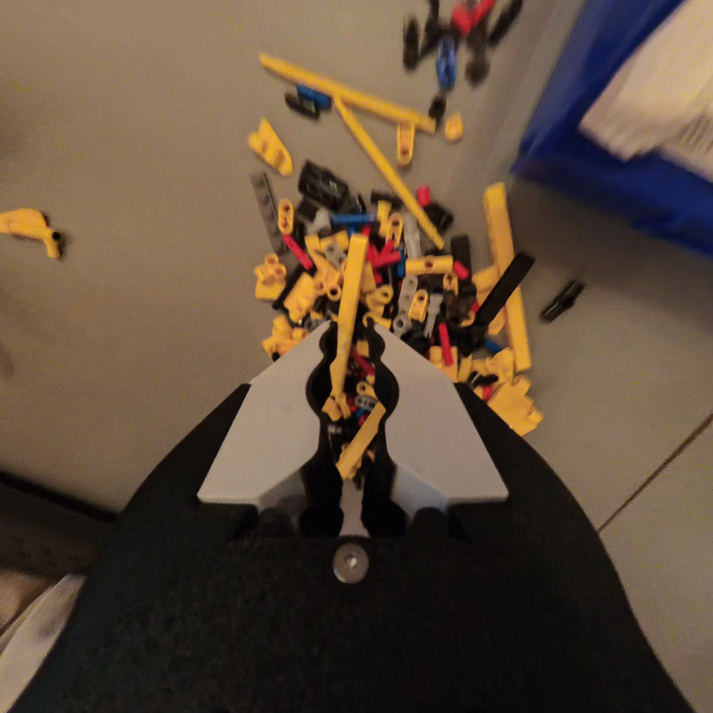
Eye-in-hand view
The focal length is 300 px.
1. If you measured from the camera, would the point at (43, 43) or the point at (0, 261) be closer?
point at (43, 43)
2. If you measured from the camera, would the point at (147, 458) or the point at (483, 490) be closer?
point at (483, 490)
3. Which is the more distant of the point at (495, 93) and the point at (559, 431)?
point at (559, 431)
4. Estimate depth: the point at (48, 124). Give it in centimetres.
16
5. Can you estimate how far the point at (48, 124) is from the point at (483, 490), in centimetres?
26
